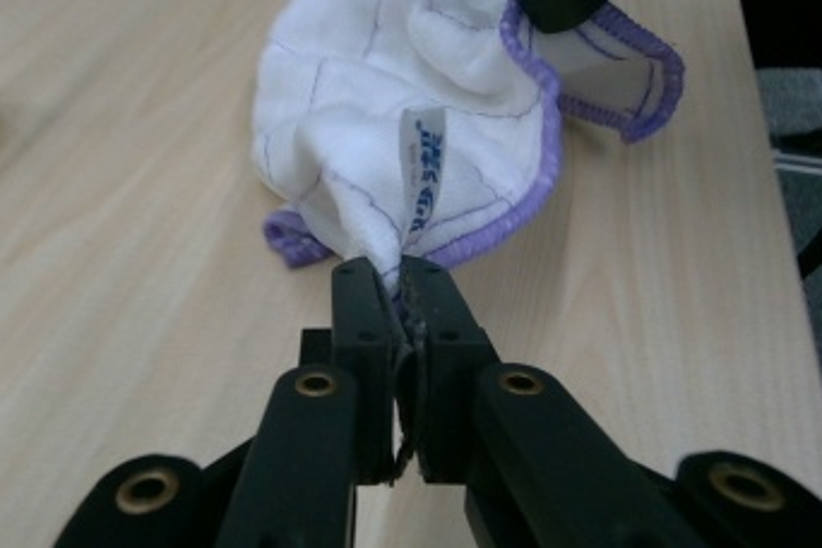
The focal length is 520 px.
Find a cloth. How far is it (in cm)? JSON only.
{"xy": [404, 54], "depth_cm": 18.4}
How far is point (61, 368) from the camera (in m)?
0.159
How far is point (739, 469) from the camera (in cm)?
5.6
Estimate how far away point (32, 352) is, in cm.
16.3
